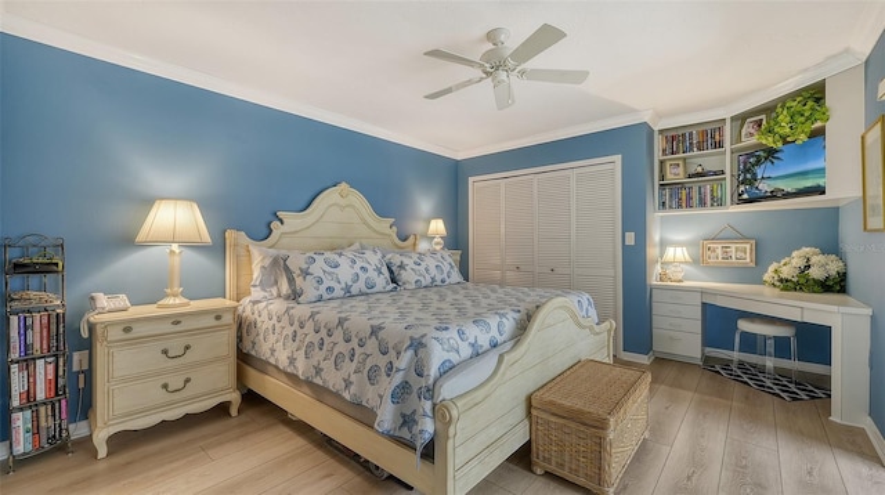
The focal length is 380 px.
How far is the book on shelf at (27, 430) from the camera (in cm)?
194.1
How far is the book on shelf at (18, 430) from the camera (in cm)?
191.2
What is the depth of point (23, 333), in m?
1.943
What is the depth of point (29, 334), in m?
1.963
